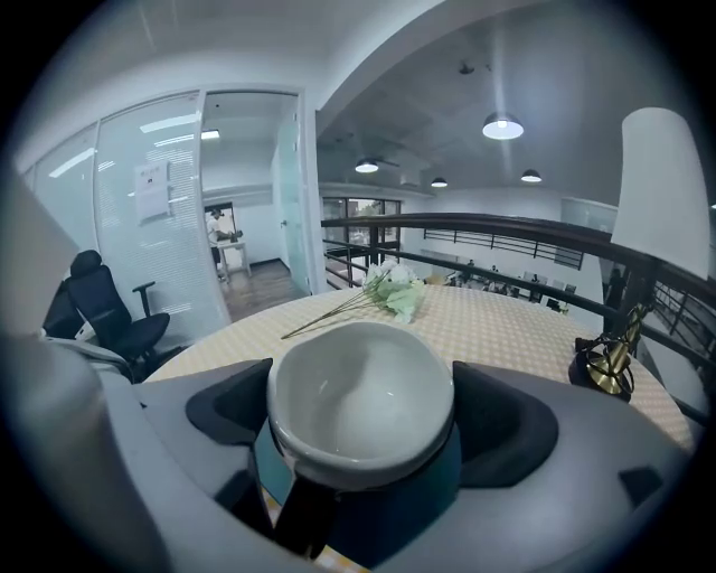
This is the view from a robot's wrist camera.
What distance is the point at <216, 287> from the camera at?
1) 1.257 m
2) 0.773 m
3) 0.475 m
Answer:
1
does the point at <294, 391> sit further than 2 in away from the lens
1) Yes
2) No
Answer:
1
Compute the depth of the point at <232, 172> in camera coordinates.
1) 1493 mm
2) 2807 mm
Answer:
2
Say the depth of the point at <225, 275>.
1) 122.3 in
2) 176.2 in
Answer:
1
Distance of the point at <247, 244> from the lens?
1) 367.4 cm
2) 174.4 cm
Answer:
1
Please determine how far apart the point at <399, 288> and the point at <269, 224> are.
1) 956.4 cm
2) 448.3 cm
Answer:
2
